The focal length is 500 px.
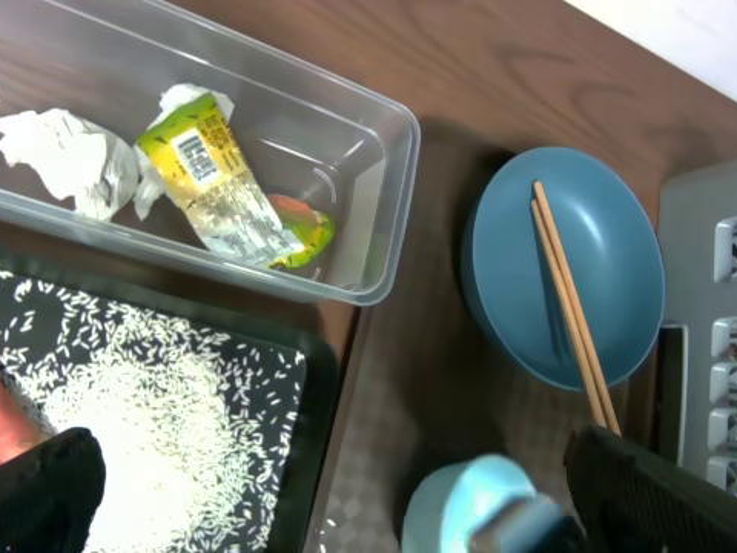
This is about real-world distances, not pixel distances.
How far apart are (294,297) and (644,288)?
317mm

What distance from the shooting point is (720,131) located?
613mm

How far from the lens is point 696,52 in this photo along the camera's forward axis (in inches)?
22.87

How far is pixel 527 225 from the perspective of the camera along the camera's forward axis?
46.6cm

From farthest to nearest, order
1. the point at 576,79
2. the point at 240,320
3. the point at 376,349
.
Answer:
the point at 576,79 > the point at 376,349 > the point at 240,320

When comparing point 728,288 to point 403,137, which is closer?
point 403,137

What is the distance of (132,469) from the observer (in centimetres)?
30.5

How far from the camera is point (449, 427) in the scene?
15.88 inches

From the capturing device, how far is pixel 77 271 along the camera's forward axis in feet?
1.014

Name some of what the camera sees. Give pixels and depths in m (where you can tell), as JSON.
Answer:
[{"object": "clear tub", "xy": [373, 231]}, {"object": "bowl", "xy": [475, 500], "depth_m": 0.326}, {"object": "wrapper", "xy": [221, 183], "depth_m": 0.309}]

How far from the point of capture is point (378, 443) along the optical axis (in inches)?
14.85

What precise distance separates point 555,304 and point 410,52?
10.31 inches

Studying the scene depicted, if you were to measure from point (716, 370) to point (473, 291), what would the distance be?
242 millimetres

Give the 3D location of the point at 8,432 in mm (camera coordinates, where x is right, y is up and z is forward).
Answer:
(-202, -88, 264)

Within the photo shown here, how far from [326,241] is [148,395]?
15.9cm

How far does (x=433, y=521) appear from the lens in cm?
33.3

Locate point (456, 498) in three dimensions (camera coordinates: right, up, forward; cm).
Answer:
(5.7, -14.4, 32.8)

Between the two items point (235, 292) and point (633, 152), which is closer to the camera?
point (235, 292)
